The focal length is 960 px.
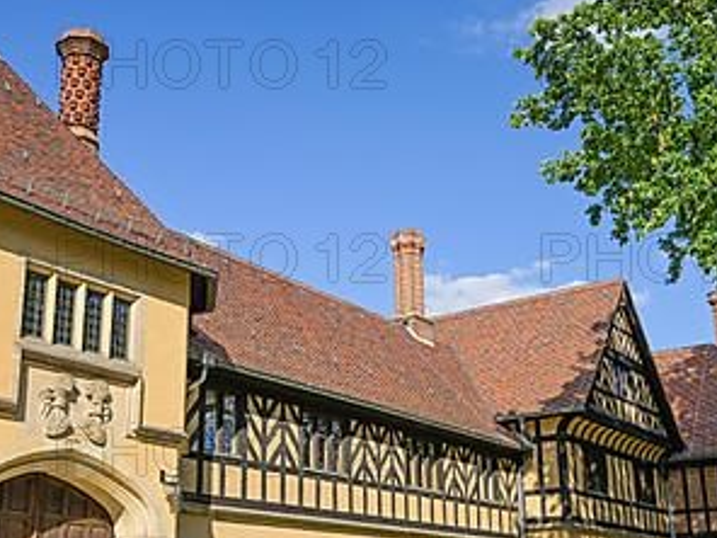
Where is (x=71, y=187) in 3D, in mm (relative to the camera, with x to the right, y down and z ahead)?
(-4140, -1164, 13604)

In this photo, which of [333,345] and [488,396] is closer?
[333,345]

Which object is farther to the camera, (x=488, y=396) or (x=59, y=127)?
(x=488, y=396)

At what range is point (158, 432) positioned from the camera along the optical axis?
13.7 metres

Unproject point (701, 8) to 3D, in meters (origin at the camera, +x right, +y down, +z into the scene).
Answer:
(5.72, -4.34, 16.77)

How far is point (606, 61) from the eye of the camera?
17623 mm

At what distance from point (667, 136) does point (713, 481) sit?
54.3 feet

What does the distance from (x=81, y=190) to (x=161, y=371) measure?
2910mm

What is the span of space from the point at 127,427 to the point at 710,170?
9.78m

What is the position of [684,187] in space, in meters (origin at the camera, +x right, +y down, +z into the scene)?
(5.18, -1.27, 15.78)

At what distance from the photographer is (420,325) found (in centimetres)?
2852

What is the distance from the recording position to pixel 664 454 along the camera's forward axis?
29873 mm

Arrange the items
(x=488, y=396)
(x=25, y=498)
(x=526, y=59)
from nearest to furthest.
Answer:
1. (x=25, y=498)
2. (x=526, y=59)
3. (x=488, y=396)

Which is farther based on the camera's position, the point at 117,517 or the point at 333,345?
the point at 333,345

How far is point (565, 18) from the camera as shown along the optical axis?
1833 cm

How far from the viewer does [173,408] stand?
46.2 feet

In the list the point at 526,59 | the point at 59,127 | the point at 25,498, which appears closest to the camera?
the point at 25,498

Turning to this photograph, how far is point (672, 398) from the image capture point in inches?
1288

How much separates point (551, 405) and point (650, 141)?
936 centimetres

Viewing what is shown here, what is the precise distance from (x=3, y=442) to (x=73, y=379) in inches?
56.8

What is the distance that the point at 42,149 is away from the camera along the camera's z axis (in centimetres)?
1385

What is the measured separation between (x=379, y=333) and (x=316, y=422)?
7186 millimetres

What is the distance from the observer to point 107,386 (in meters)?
13.1
